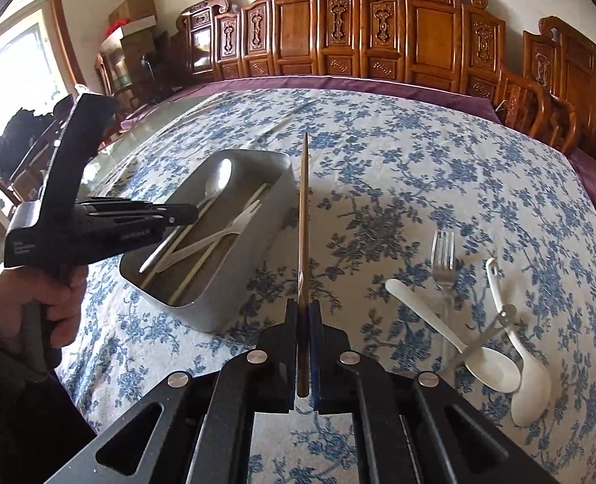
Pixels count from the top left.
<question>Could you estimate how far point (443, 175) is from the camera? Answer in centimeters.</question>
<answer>31.0 centimeters</answer>
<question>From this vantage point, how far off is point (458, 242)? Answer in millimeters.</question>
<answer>238 millimeters</answer>
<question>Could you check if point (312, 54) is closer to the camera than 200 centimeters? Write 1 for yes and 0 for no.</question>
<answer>1</answer>
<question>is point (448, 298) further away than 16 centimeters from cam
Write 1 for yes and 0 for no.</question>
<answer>1</answer>
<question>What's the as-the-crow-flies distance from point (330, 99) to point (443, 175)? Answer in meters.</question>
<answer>0.351 meters</answer>
